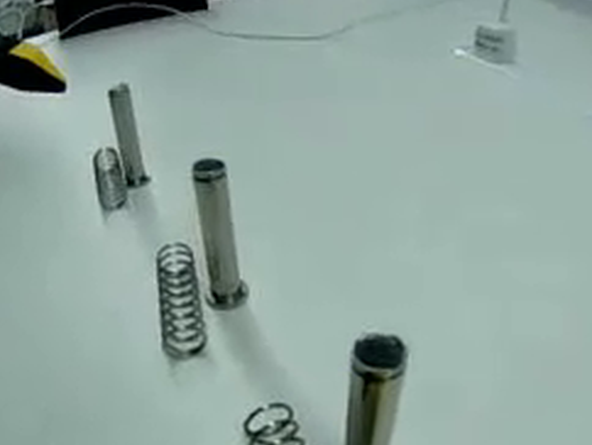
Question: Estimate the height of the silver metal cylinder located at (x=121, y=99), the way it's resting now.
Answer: It's 53 millimeters tall.

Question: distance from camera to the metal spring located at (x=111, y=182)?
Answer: I'd estimate 263 millimeters.

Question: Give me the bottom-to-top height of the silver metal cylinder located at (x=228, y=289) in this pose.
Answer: I'd say 58 millimeters.

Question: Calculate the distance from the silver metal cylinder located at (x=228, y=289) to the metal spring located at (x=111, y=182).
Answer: 119 millimeters or so.

